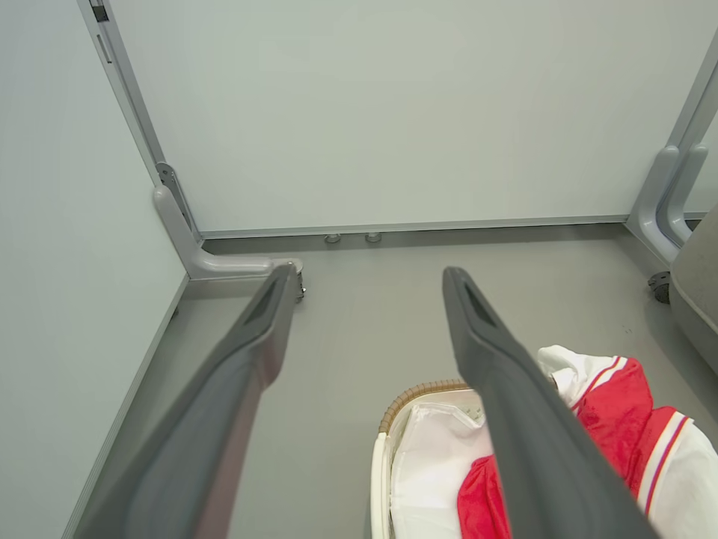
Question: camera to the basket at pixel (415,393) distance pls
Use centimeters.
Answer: About 40 cm.

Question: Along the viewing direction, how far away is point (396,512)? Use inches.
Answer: About 15 in.

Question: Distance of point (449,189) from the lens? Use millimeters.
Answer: About 715 mm.

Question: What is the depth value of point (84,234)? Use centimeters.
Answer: About 41 cm.

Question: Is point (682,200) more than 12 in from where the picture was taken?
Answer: Yes.

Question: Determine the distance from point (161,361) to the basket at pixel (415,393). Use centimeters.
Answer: About 46 cm.

